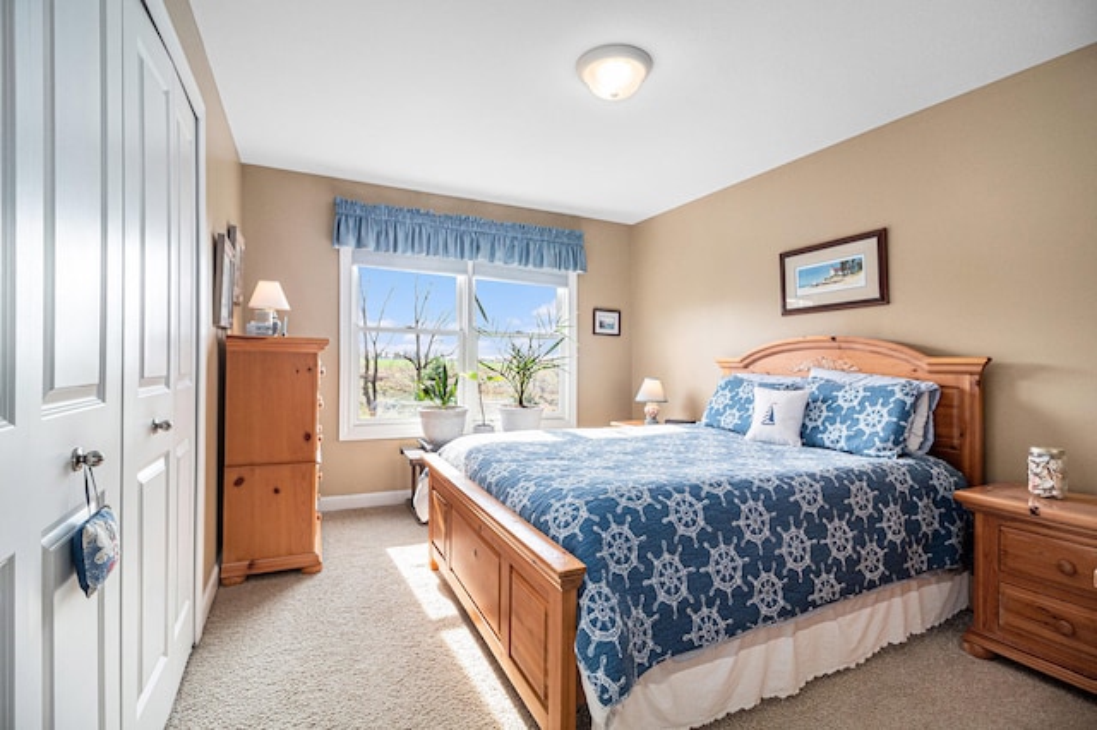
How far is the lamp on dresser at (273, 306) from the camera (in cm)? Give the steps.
Opposite edges: (271, 280), (271, 335)
True size ≈ 33.5 cm
Size in pixels = 335 - 280 = 55 px
Focal length ≈ 530 px
Distance from the camera = focal length × true size / size in pixels = 530 × 33.5 / 55 = 322.8 cm
